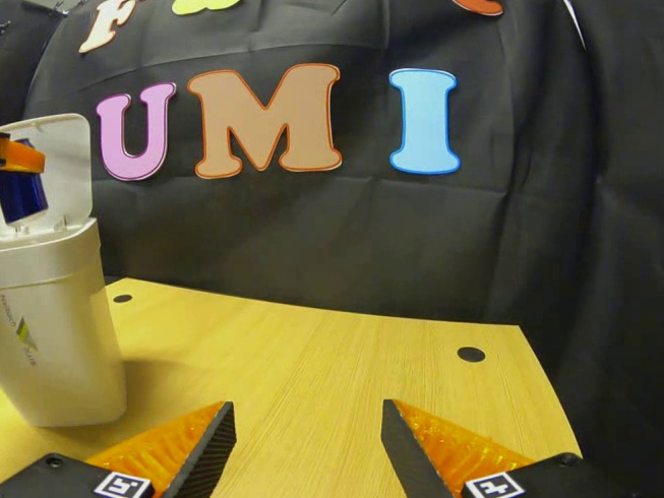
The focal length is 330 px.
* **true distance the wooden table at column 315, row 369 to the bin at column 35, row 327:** 0.401 meters
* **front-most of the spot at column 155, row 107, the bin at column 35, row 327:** The bin at column 35, row 327
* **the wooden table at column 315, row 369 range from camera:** 0.489 meters
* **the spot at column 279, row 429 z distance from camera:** 0.348 meters
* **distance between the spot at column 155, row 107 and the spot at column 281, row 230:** 0.538 meters
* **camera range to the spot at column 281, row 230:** 0.799 meters
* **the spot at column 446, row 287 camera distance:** 0.747 meters
